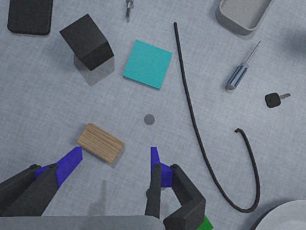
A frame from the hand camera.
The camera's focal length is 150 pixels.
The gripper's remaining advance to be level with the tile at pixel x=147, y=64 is 5 in.
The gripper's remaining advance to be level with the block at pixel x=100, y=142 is 3 in.
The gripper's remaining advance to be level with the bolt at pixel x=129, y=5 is 7 in.
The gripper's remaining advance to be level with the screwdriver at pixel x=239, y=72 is 5 in.
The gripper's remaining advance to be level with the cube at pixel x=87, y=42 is 4 in.
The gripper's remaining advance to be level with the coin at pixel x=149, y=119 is 4 in.
